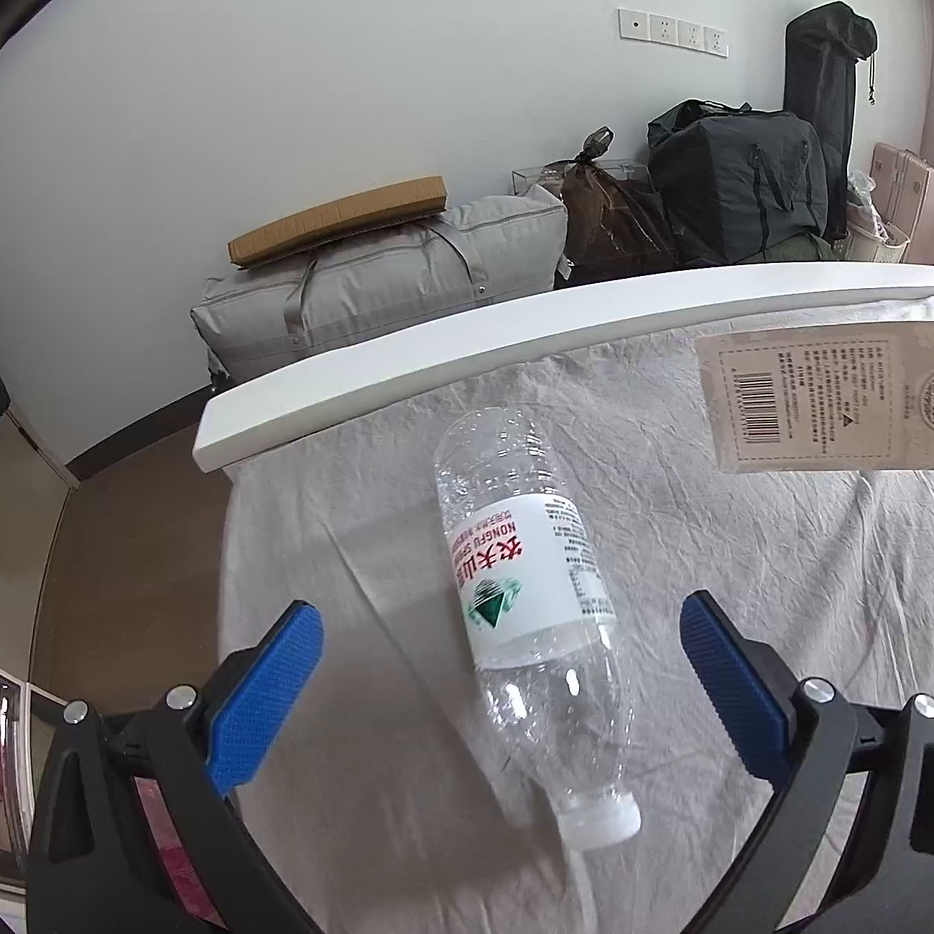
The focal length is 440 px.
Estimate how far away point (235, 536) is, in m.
0.254
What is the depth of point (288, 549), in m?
0.249
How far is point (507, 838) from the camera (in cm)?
14.9
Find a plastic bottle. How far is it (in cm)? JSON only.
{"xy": [539, 621], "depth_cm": 15.6}
